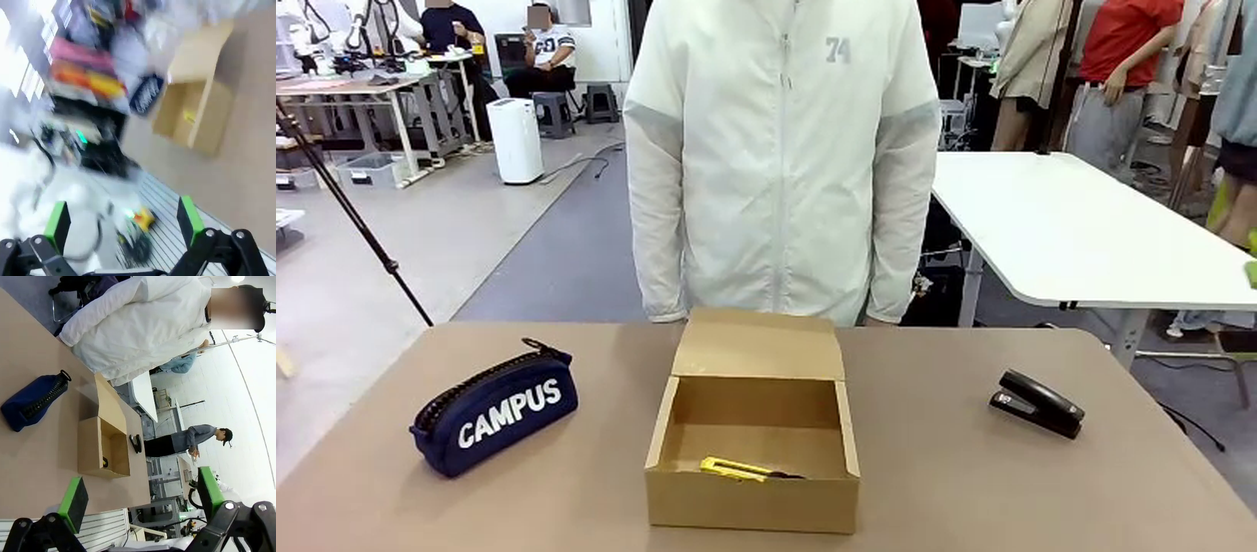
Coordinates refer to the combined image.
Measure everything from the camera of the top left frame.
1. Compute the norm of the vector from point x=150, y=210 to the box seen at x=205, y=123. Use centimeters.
around 61.3 centimeters
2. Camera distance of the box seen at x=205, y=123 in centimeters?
around 49.6 centimeters
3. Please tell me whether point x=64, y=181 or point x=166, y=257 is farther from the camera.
point x=64, y=181
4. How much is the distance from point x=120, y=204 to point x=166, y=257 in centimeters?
around 37.6 centimeters
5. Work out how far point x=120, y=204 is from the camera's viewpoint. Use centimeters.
around 102.1 centimeters
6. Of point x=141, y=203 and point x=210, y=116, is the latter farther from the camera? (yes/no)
no
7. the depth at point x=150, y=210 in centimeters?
around 96.4 centimeters
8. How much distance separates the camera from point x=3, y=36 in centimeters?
around 257.3 centimeters
